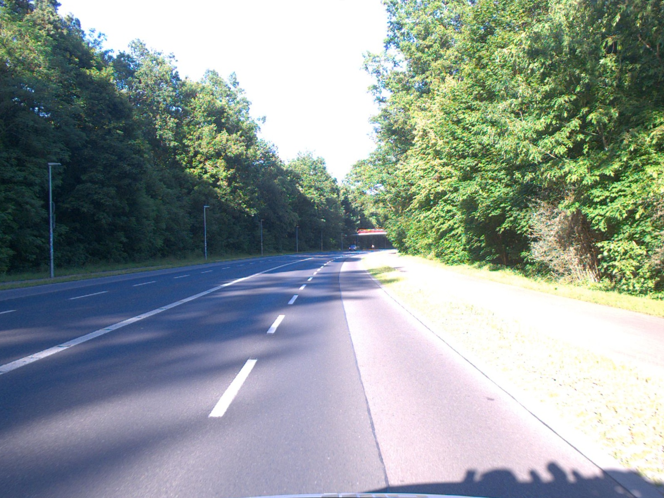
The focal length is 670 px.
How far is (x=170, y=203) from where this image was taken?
63.5 metres

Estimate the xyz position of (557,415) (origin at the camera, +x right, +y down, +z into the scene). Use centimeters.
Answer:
(218, 153, 645)

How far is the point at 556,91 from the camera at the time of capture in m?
19.6

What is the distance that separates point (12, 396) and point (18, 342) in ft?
13.5

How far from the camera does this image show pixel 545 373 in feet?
27.2

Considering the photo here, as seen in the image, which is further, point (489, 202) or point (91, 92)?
point (91, 92)

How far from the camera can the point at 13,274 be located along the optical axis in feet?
115

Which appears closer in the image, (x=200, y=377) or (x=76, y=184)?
(x=200, y=377)

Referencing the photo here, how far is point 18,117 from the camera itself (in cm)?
3887

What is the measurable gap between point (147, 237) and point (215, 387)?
45.1m

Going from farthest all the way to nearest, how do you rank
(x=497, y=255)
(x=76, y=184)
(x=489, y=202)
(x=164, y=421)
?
(x=76, y=184), (x=497, y=255), (x=489, y=202), (x=164, y=421)

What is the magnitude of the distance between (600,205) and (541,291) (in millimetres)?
4103

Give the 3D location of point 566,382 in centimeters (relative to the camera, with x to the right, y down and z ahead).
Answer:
(274, 149, 783)

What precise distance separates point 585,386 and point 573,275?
1708 cm

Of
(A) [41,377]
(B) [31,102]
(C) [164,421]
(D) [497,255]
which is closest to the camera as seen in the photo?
(C) [164,421]

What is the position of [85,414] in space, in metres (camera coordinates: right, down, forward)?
(-2.29, 1.47, 6.28)

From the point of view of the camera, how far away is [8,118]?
39.3 meters

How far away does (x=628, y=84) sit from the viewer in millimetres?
20381

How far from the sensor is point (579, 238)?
2313 centimetres

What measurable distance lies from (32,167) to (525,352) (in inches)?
1364

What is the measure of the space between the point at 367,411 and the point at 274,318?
866cm

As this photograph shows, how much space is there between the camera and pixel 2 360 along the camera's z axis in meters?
9.13

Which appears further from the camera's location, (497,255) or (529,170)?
(497,255)
